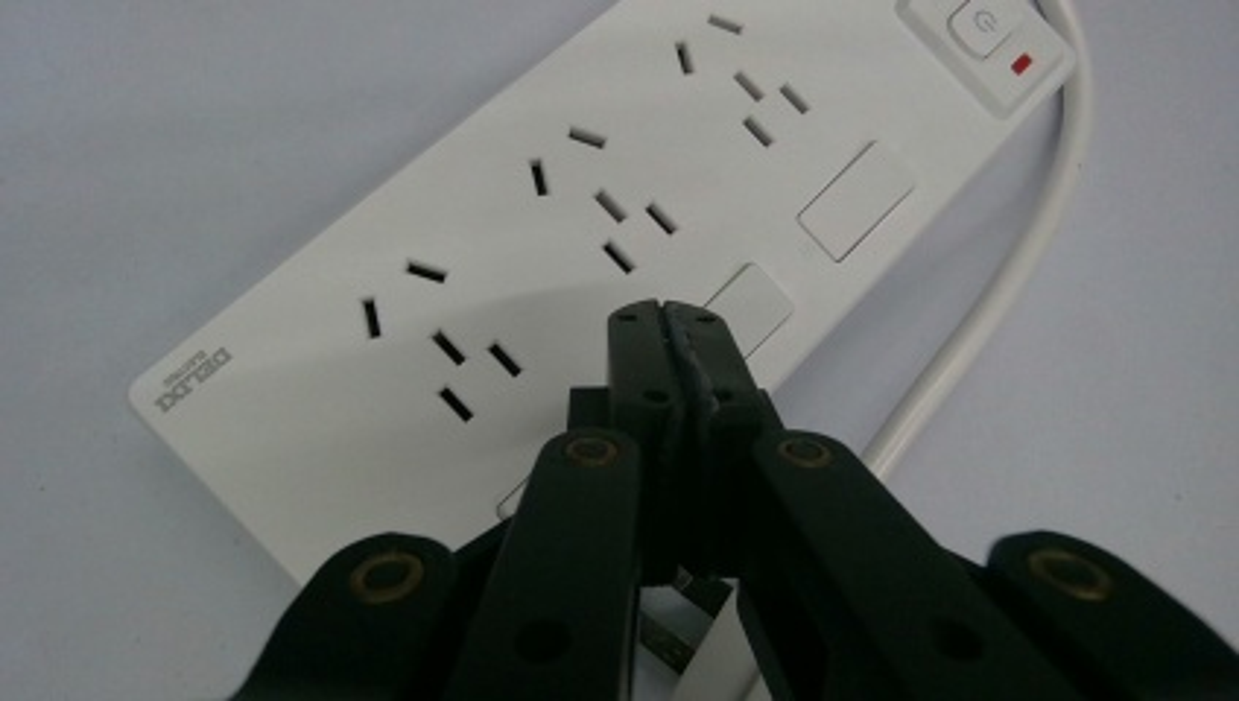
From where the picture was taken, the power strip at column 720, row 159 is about 0.14 meters away.
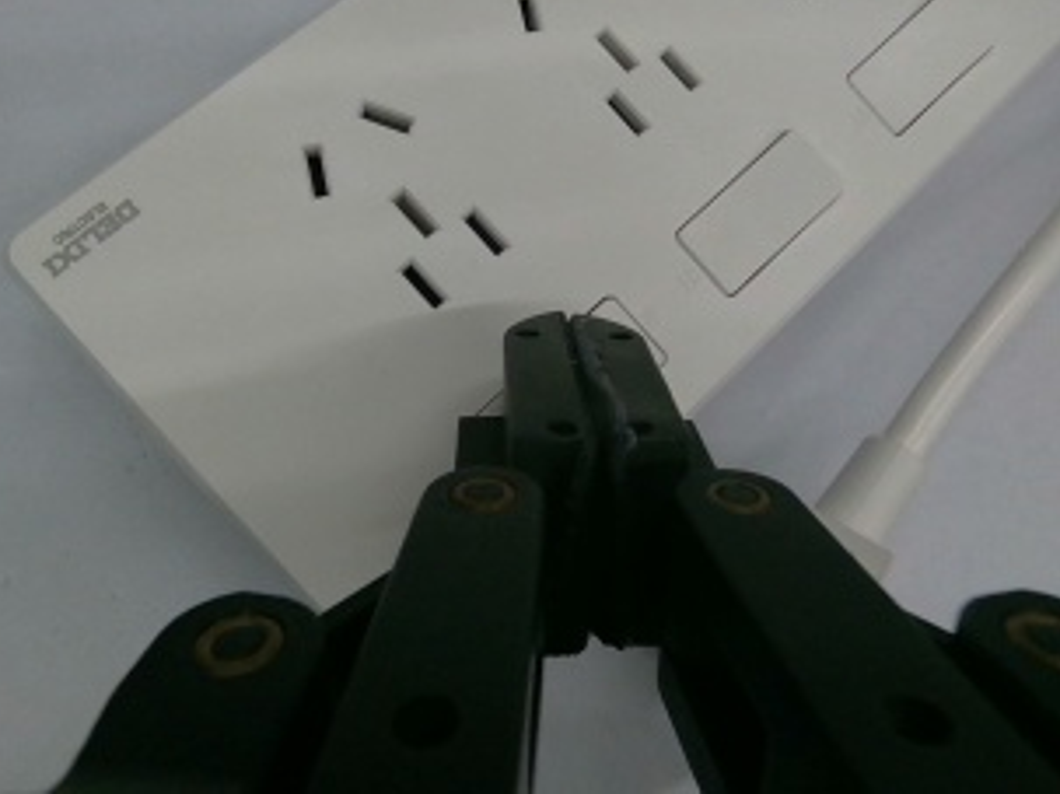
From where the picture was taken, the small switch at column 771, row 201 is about 0.13 meters away.
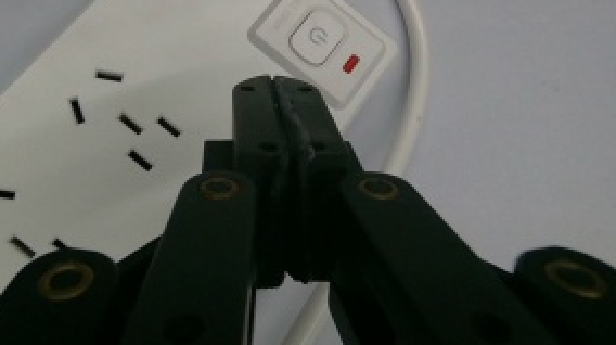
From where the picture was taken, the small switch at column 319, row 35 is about 0.15 meters away.
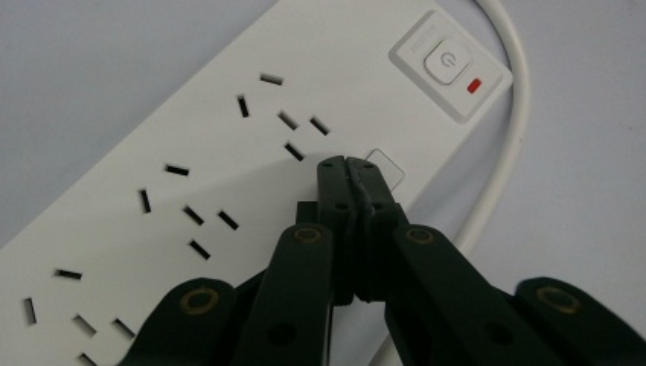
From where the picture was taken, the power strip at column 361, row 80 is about 0.12 meters away.
